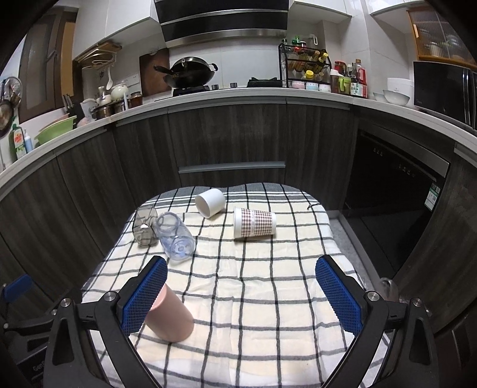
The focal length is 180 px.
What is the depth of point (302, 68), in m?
1.01
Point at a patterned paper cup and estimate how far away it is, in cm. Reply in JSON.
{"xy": [249, 223], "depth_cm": 39.2}
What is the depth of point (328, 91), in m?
0.93
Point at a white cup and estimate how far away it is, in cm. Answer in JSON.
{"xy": [209, 202], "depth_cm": 46.2}
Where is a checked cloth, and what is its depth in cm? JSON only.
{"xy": [267, 326], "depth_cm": 24.5}
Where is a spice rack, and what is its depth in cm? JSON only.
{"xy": [289, 65], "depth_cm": 97.7}
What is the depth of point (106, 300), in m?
0.06
